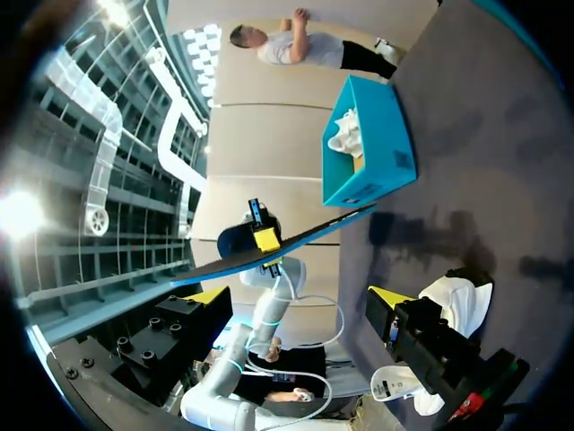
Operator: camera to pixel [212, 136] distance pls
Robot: From the lens, pixel [212, 136] is about 1.72 m away.
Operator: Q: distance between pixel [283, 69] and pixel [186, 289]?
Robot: Pixel [283, 69] and pixel [186, 289] sit about 6.49 m from each other.
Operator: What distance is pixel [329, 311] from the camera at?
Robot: Measured from the camera, pixel [329, 311] is 1.94 m away.
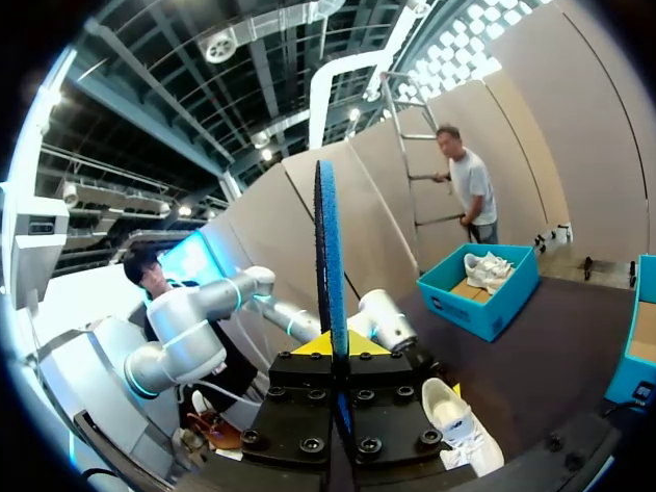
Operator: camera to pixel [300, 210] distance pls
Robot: From the lens, pixel [300, 210] is about 1.72 m away.
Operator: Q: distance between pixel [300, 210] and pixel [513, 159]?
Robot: Pixel [300, 210] and pixel [513, 159] sit about 2.12 m from each other.
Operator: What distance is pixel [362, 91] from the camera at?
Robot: Measured from the camera, pixel [362, 91] is 4.66 m away.
